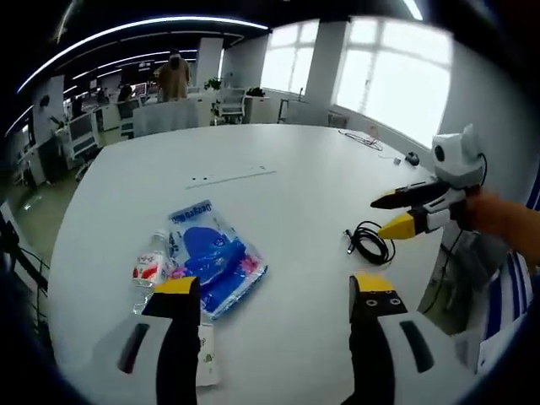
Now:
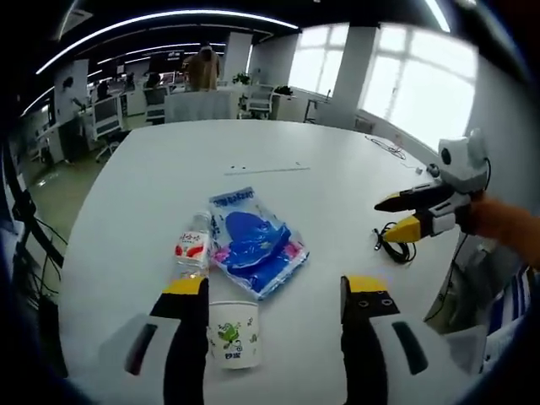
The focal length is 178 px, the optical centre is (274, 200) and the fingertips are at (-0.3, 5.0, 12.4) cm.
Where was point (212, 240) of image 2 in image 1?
[169, 260]
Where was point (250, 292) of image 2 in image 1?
[203, 312]
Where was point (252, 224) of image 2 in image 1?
[209, 240]
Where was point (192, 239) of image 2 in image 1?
[147, 260]
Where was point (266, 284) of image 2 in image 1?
[220, 303]
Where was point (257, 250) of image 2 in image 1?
[212, 267]
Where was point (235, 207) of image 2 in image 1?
[193, 222]
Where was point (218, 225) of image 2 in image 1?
[176, 243]
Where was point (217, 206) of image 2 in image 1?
[175, 222]
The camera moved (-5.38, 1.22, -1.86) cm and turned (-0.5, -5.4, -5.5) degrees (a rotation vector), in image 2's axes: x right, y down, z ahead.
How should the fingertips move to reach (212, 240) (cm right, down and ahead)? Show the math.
In image 1: (169, 260)
Lens distortion: too large to triangulate
Estimated depth ≈ 27.7 cm
Right of the camera ≈ -10.4 cm
Down from the camera ≈ 6.6 cm
Offset = (right, down, depth) - fingertips = (-10.4, 6.6, 27.7) - (-0.3, 5.0, 12.4) = (-10.1, 1.6, 15.3) cm
Between the fingers? no
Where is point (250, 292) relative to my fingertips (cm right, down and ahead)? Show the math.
In image 1: (203, 312)
Lens distortion: too large to triangulate
Estimated depth ≈ 21.2 cm
Right of the camera ≈ -3.3 cm
Down from the camera ≈ 12.1 cm
Offset = (right, down, depth) - fingertips = (-3.3, 12.1, 21.2) - (-0.3, 5.0, 12.4) = (-3.0, 7.1, 8.8) cm
Between the fingers? no
